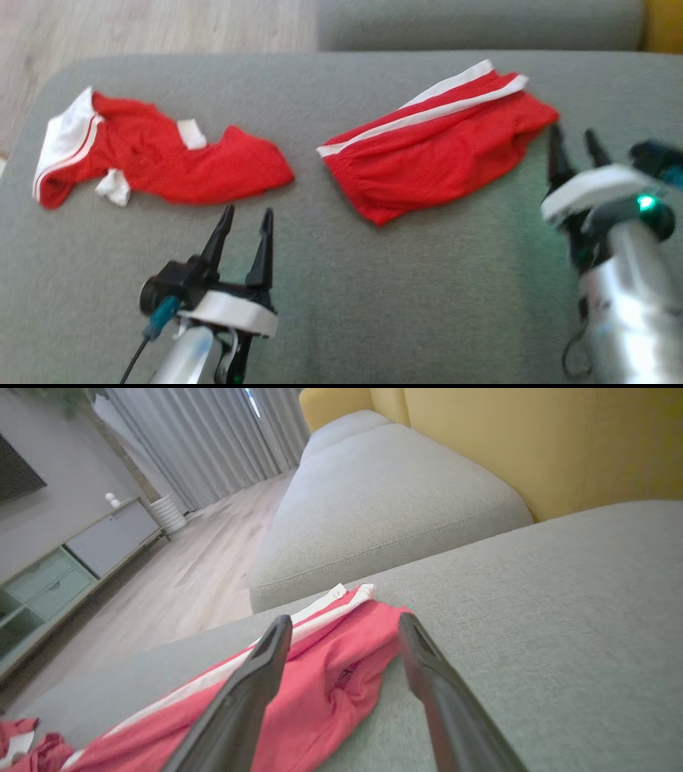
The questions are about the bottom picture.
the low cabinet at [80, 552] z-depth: 1.780 meters.
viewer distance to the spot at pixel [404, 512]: 0.469 meters.
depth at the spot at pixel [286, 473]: 3.054 meters.
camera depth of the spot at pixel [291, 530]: 0.584 meters.
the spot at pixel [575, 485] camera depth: 0.375 meters.
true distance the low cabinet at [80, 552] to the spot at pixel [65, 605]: 0.394 meters.
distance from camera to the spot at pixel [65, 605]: 1.640 meters.
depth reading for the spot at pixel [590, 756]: 0.128 meters.
